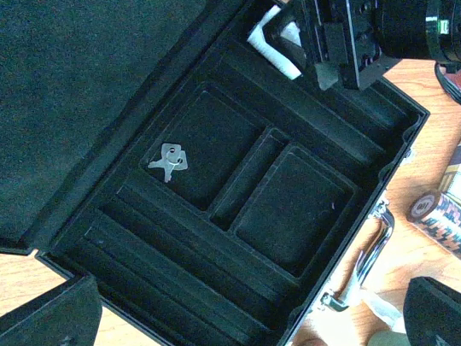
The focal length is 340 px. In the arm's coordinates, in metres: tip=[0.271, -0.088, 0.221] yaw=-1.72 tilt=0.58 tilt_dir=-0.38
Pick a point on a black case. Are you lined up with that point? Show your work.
Black case: at (213, 260)
Going straight down, the gripper lands at: (218, 245)
Error right in the image ≈ -0.004 m
Error up in the image ≈ -0.012 m
Image right, in the arm's axes = (cos(yaw), sin(yaw)) = (cos(-1.72), sin(-1.72)) = (-0.149, -0.989)
Image up, in the arm's axes = (-sin(yaw), cos(yaw)) = (0.989, -0.149)
Move = error right × image right + error up × image up = -0.004 × (-0.149, -0.989) + (-0.012) × (0.989, -0.149) = (-0.011, 0.006) m
Target = tip + move = (0.271, -0.088) + (-0.011, 0.006) = (0.260, -0.082) m
Length of the move = √((-0.011)² + 0.006²) = 0.013 m
Lined up (within 0.02 m)? 0.013 < 0.02, so yes
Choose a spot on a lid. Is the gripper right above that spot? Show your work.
Lid: at (73, 42)
Going straight down, the gripper lands at: (218, 245)
Error right in the image ≈ -0.095 m
Error up in the image ≈ 0.130 m
Image right, in the arm's axes = (cos(yaw), sin(yaw)) = (cos(-1.72), sin(-1.72)) = (-0.149, -0.989)
Image up, in the arm's axes = (-sin(yaw), cos(yaw)) = (0.989, -0.149)
Move = error right × image right + error up × image up = -0.095 × (-0.149, -0.989) + 0.130 × (0.989, -0.149) = (0.143, 0.075) m
Target = tip + move = (0.271, -0.088) + (0.143, 0.075) = (0.414, -0.013) m
Length of the move = √(0.143² + 0.075²) = 0.161 m
Lined up (within 0.02 m)? 0.161 ≥ 0.02, so no
